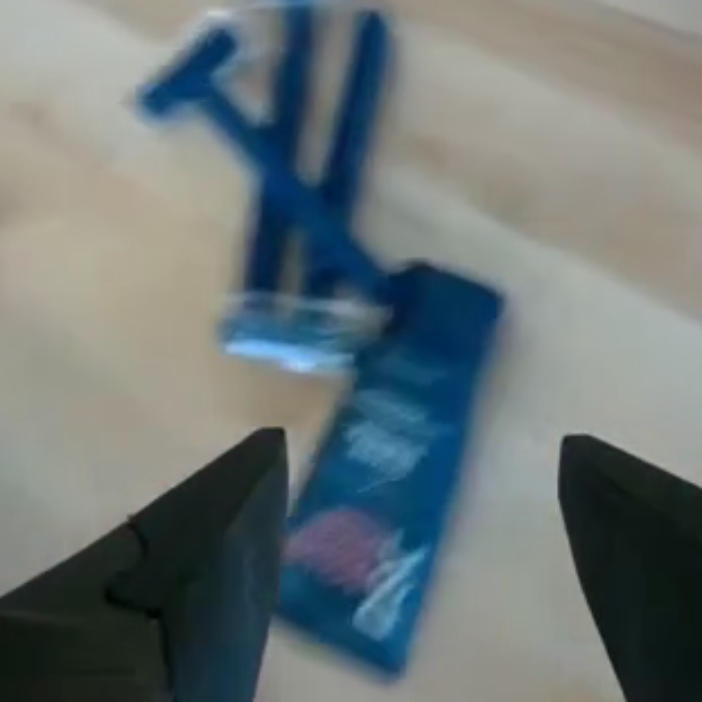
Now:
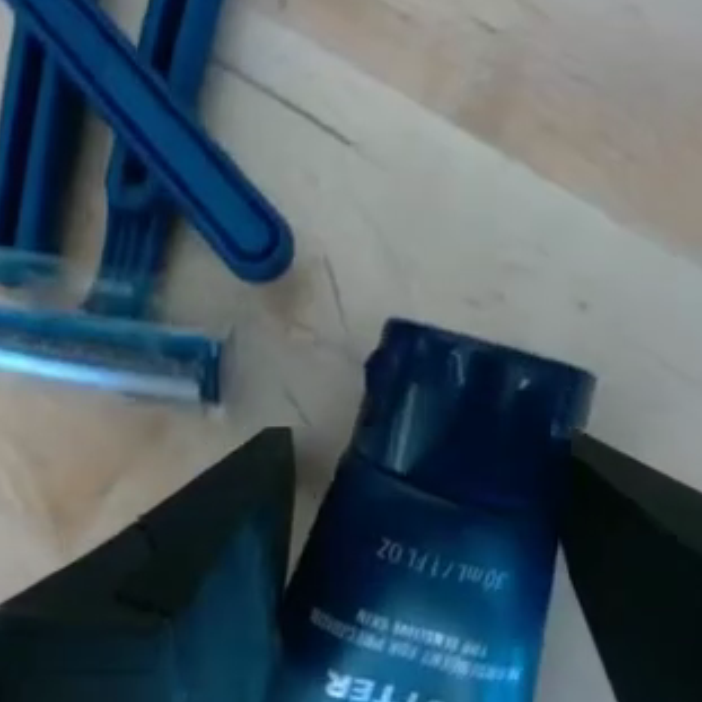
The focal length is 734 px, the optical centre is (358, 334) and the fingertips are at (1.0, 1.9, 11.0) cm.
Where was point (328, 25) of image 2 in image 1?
[423, 169]
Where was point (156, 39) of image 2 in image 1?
[327, 182]
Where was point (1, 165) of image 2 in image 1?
[250, 251]
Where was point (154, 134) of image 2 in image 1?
[322, 234]
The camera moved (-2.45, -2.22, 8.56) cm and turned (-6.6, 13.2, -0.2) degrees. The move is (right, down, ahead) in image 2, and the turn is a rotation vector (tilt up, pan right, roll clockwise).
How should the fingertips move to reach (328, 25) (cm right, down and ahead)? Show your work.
Match in image 1: (423, 169)
Lens distortion: small
Corrected for the turn = (423, 169) rotated by (6.6, -13.2, 0.2) degrees = (253, 76)
Parallax in x = 253 − 328 = -75 px
Pixels from centre = 253 − 358 = -105 px
Depth = (focal length × move right − pixels from centre × move ahead) ÷ parallax = (734 × (-2.45) − (-105) × 8.56) ÷ (-75) = (-1798.3 − (-898.8)) ÷ (-75) = -899.5 ÷ (-75) = 12.0 cm
Right of the camera = (x − centre x) × depth ÷ focal length = (328 − 358) × 12.0 ÷ 734 = -0.5 cm
Down from the camera = (y − centre y) × depth ÷ focal length = (25 − 334) × 12.0 ÷ 734 = -5.1 cm
Offset = (right, down, depth) − fingertips = (-0.5, -5.1, 12.0) − (1.0, 1.9, 11.0) = (-1.5, -7.0, 1.0) cm
If I closed now, would that point be between the fingertips? no
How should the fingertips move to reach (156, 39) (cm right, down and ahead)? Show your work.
Match in image 1: (327, 182)
Lens distortion: small
Corrected for the turn = (327, 182) rotated by (6.6, -13.2, 0.2) degrees = (149, 83)
Parallax in y = 83 − 39 = 44 px
Pixels from centre = 83 − 334 = -251 px
Depth = (focal length × move down − pixels from centre × move ahead) ÷ parallax = (734 × (-2.22) − (-251) × 8.56) ÷ 44 = (-1629.48 − (-2148.56)) ÷ 44 = 519.08 ÷ 44 = 11.8 cm
Right of the camera = (x − centre x) × depth ÷ focal length = (156 − 358) × 11.8 ÷ 734 = -3.2 cm
Down from the camera = (y − centre y) × depth ÷ focal length = (39 − 334) × 11.8 ÷ 734 = -4.7 cm
Offset = (right, down, depth) − fingertips = (-3.2, -4.7, 11.8) − (1.0, 1.9, 11.0) = (-4.2, -6.6, 0.8) cm
If I closed now, would that point be between the fingertips? no
